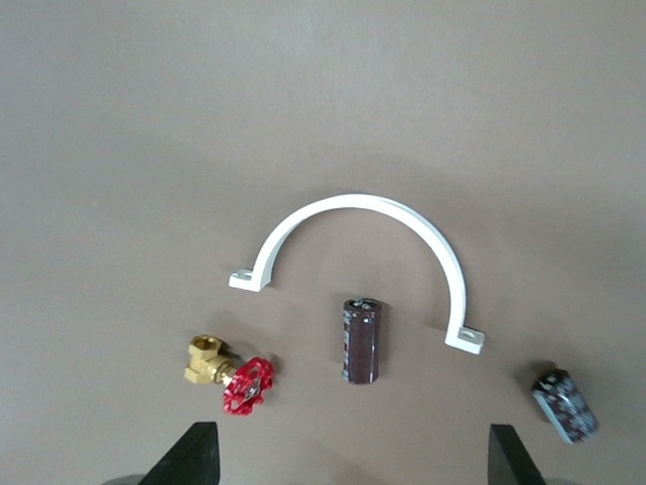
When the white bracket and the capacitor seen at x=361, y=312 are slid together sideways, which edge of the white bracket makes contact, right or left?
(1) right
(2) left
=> 2
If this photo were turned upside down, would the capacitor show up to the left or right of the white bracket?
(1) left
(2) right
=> 2
